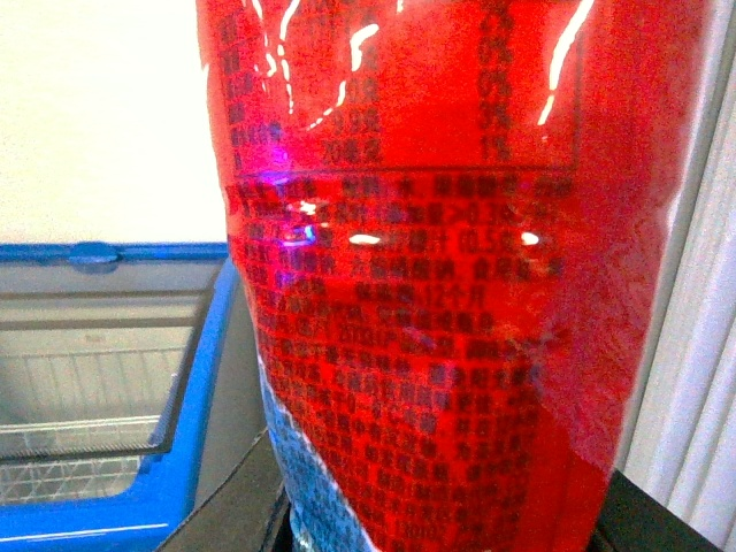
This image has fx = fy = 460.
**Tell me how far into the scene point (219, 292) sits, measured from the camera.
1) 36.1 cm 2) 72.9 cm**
2

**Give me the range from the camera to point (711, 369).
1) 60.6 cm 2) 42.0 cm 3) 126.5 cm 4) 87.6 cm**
2

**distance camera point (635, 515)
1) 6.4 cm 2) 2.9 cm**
1

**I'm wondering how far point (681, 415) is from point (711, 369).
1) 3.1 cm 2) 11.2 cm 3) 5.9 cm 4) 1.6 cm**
3

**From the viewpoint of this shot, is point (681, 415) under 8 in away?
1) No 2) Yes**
1

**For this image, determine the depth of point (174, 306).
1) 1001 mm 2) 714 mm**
2

